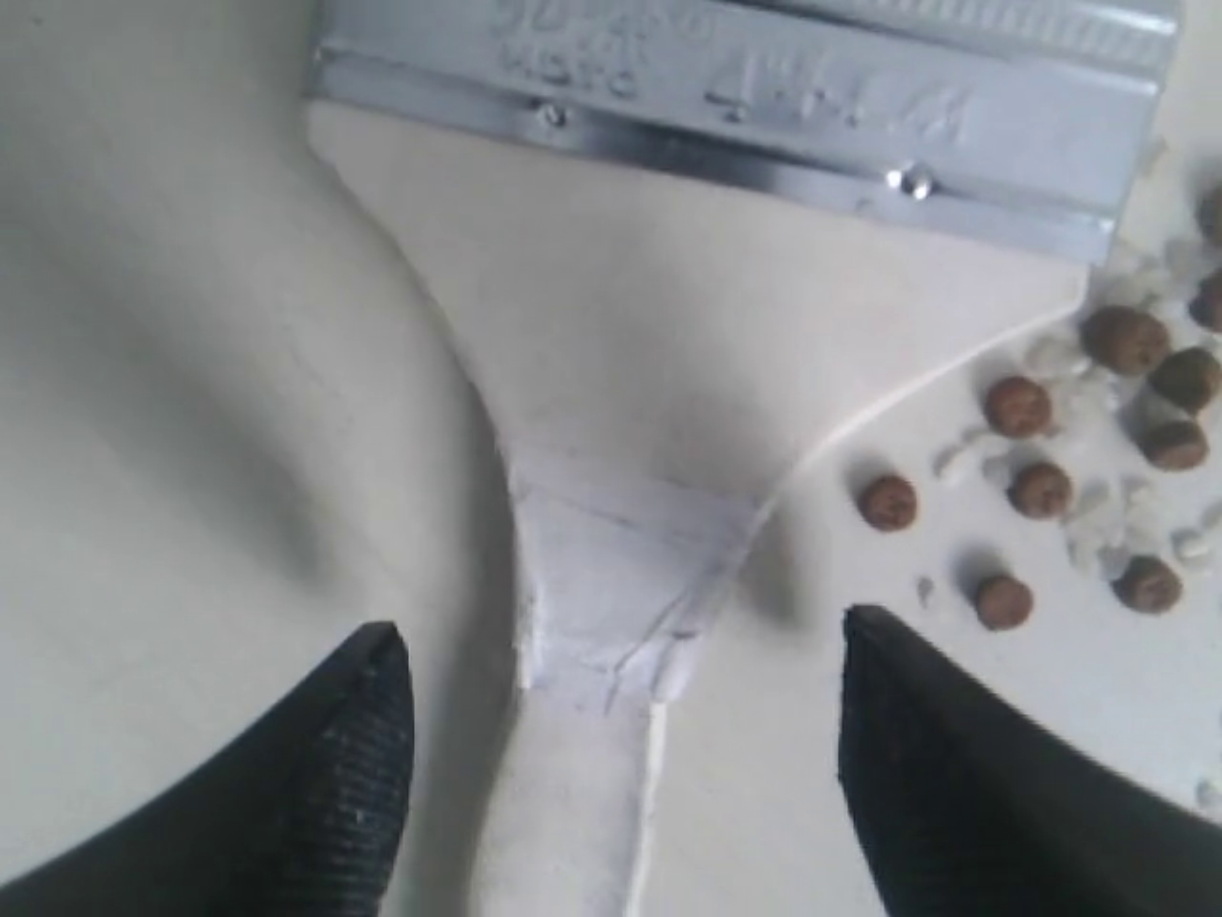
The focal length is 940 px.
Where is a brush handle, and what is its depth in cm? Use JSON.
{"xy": [562, 845], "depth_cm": 13.0}
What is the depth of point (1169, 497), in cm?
12.3
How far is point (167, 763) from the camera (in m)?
0.144
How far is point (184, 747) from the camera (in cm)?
14.3
